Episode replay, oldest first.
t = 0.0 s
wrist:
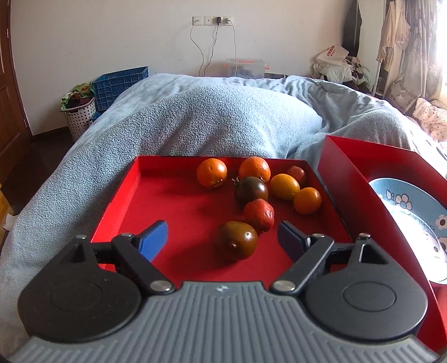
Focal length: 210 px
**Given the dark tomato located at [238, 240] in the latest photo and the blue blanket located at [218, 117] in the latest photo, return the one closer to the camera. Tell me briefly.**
The dark tomato is closer to the camera.

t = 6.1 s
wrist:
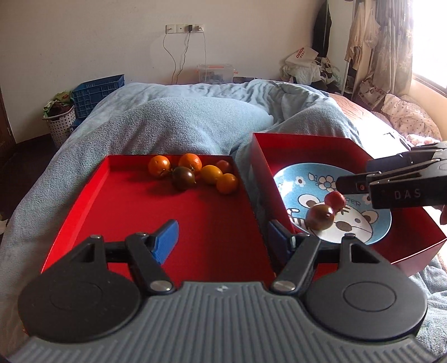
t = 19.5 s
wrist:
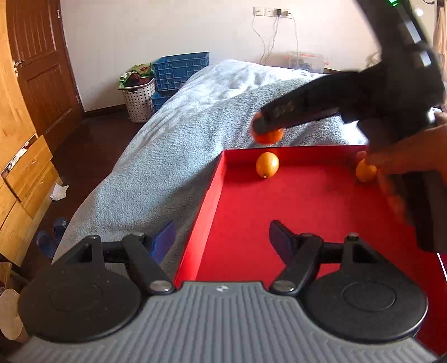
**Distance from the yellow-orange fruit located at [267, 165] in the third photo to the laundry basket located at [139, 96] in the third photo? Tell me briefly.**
Best guess: 1596 millimeters.

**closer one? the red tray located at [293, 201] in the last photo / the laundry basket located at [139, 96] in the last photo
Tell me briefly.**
The red tray, by the look of it.

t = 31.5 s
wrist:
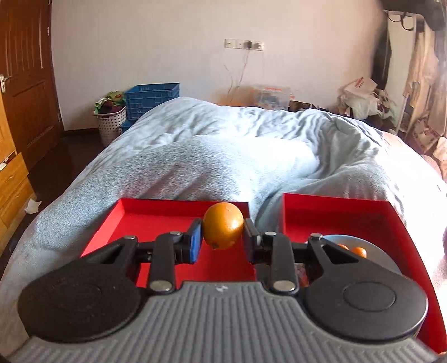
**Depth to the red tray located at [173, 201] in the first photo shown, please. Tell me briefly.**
The red tray located at [173, 201] in the first photo shown sits about 254 millimeters away.

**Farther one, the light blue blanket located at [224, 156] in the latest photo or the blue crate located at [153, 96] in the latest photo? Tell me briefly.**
Probably the blue crate.

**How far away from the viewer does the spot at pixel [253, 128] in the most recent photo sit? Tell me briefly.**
Roughly 877 millimeters.

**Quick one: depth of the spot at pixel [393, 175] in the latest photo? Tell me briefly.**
Its depth is about 364 millimeters.

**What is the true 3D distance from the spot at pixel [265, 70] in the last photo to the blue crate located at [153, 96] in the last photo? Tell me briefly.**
It's about 1050 millimeters.

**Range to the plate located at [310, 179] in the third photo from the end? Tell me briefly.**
The depth is 365 millimeters.

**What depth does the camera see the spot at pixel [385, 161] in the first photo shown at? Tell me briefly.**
Looks like 311 millimeters.

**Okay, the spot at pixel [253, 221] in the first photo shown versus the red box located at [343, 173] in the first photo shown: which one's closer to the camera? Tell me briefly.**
Should be the spot at pixel [253, 221] in the first photo shown.

